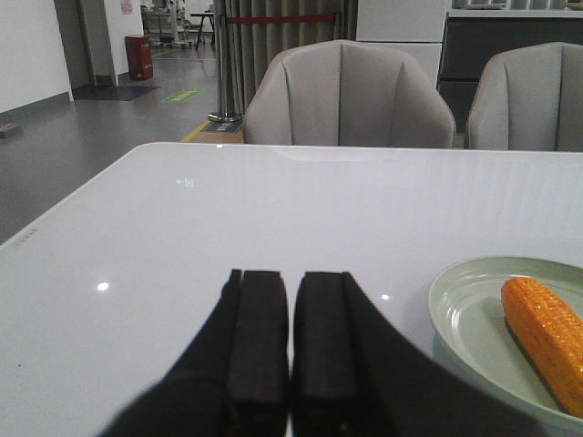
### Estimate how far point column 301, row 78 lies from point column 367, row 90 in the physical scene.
165 mm.

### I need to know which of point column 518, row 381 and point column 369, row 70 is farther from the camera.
Point column 369, row 70.

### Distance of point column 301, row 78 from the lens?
1098 mm.

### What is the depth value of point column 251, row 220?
579 mm.

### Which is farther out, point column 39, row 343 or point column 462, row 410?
Point column 39, row 343.

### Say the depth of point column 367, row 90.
1106 mm.

